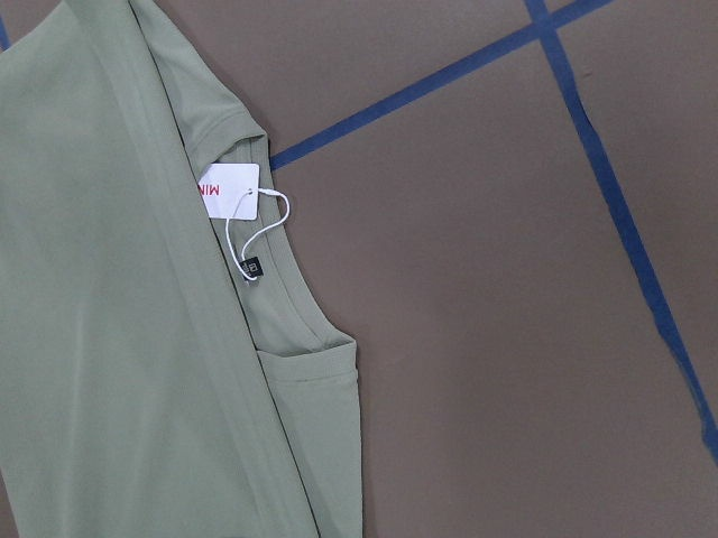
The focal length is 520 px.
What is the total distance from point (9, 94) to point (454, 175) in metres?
0.390

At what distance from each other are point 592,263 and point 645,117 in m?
0.088

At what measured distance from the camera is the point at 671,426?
29.6 centimetres

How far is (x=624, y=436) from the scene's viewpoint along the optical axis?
30.4 centimetres

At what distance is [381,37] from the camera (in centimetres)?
34.2

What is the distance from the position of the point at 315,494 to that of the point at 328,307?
0.131 meters

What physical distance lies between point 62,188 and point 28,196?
1.49 inches

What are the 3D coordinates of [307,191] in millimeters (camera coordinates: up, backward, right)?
(53, -362, -37)

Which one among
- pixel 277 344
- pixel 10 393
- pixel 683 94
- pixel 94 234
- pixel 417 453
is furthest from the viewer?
pixel 10 393

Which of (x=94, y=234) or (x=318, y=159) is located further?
(x=94, y=234)

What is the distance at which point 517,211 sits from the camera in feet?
1.046

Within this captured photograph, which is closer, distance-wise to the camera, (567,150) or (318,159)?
(567,150)

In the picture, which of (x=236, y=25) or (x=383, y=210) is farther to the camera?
(x=236, y=25)

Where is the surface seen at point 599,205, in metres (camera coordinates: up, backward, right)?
(0.036, -0.304, 0.140)

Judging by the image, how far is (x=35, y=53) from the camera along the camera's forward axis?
434mm

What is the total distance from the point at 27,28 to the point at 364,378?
16.11 inches

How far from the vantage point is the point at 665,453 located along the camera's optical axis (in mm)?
297

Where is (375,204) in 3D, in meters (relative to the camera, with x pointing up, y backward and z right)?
(0.042, -0.347, 0.010)

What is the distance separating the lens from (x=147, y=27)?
0.397 m

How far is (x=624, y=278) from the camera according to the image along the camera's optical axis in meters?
0.302

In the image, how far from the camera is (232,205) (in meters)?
0.377

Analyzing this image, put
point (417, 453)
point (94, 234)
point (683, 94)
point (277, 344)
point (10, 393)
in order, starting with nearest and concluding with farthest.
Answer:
point (683, 94), point (417, 453), point (277, 344), point (94, 234), point (10, 393)

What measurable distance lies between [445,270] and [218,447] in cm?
21.6
